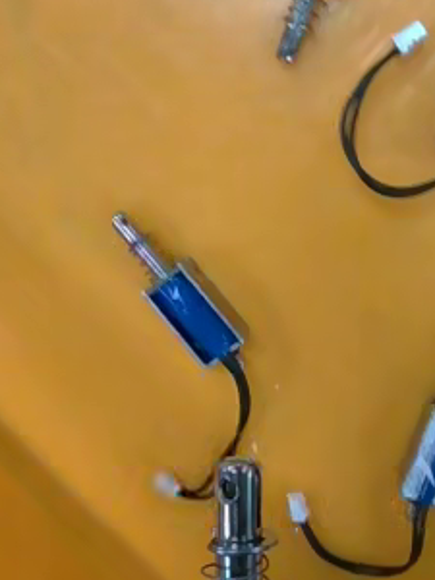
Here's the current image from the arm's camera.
In this picture, how far from the camera is pixel [174, 151]? [cm] No need to be exact. Format: JSON
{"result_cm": 23}
What's the length of the vector from pixel [188, 364] to pixel [55, 435]? [cm] No need to be exact. Format: JSON
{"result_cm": 5}
How far is pixel [20, 190] from where the picture was taken? [cm] No need to be exact. Format: JSON
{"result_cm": 24}
